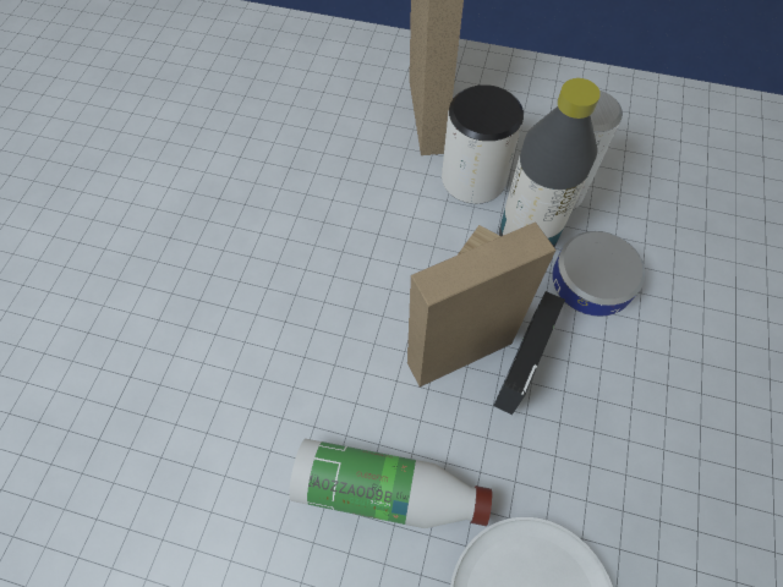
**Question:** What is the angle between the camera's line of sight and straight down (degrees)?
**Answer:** 27

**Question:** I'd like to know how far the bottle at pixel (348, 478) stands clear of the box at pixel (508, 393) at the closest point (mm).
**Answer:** 75

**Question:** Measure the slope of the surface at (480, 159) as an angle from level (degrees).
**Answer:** 90

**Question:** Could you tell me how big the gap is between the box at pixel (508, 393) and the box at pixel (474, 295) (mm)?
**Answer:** 7

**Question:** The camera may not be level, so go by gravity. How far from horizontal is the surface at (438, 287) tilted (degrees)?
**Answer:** 0

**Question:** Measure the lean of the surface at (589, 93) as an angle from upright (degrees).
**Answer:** 90

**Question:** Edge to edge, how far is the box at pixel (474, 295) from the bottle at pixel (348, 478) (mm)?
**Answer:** 73

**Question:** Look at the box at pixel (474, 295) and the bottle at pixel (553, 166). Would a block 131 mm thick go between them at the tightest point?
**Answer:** Nope

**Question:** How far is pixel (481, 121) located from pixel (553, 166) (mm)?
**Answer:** 106

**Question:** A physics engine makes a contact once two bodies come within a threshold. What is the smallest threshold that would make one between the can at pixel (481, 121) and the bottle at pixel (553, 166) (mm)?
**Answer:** 24

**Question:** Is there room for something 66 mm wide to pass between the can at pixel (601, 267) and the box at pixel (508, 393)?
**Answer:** Nope

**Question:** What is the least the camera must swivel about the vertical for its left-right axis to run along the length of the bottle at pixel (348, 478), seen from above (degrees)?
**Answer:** 11

